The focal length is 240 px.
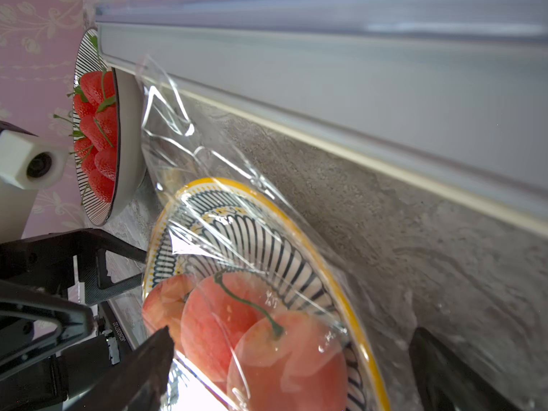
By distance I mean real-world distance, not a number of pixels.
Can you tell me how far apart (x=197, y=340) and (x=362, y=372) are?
0.248 feet

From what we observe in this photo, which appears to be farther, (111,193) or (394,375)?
(111,193)

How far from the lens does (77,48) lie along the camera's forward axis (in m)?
0.498

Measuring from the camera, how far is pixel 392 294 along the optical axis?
106 mm

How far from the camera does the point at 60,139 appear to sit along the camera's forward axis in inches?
20.55

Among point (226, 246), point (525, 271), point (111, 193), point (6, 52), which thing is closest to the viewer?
point (525, 271)

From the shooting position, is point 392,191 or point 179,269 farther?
point 179,269

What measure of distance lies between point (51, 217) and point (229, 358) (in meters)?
0.652

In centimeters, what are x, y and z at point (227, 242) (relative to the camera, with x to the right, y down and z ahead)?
(-2.8, 2.1, 15.4)

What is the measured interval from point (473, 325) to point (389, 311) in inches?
1.20

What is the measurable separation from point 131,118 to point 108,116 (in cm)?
2.7

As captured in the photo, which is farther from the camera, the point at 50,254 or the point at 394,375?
the point at 50,254

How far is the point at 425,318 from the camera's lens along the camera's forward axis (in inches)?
3.84

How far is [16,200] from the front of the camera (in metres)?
0.187

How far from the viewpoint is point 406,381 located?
0.342ft

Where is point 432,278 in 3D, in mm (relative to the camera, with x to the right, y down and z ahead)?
(64, 27, 95)

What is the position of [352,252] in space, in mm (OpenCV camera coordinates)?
(39, 21, 118)

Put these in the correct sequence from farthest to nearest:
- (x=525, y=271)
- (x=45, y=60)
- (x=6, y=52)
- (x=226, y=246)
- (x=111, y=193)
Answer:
(x=45, y=60)
(x=6, y=52)
(x=111, y=193)
(x=226, y=246)
(x=525, y=271)

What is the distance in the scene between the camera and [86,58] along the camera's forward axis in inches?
11.91

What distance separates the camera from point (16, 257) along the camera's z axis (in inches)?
7.33

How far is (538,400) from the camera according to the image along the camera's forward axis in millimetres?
75

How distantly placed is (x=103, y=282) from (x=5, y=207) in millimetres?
94

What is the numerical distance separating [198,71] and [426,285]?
12.0cm
